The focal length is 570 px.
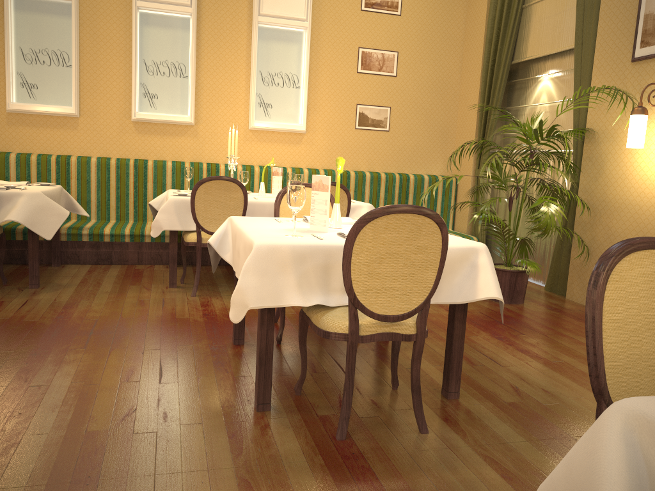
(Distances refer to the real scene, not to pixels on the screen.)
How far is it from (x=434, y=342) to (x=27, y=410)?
7.55 feet

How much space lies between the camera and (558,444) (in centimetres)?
233

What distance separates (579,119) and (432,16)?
8.54 ft

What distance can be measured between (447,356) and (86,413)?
5.35 ft

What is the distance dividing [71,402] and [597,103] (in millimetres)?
4540

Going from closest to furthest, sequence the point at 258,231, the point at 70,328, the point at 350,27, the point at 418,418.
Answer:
the point at 418,418 < the point at 258,231 < the point at 70,328 < the point at 350,27

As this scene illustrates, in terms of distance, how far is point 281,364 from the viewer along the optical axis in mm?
3073

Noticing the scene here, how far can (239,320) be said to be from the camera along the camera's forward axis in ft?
7.43

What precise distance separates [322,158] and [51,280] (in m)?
3.31

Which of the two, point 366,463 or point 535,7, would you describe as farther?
point 535,7

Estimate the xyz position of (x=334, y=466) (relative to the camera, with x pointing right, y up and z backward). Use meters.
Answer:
(0.03, -0.80, -2.06)

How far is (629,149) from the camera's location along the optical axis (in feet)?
14.6

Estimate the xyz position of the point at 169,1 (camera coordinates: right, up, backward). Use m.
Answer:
(-1.66, 2.58, -5.99)

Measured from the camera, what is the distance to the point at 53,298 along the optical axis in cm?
416

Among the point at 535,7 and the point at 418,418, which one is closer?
the point at 418,418

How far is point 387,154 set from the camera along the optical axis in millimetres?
6963

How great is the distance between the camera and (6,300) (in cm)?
402

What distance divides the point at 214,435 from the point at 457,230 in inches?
212

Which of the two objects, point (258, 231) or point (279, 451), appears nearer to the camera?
point (279, 451)

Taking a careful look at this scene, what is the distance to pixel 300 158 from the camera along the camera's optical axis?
6684 millimetres

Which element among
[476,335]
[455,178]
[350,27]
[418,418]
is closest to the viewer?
[418,418]

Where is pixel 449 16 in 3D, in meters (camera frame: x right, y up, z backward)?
(1.49, 2.79, -6.91)

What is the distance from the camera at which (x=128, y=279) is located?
4.94 m
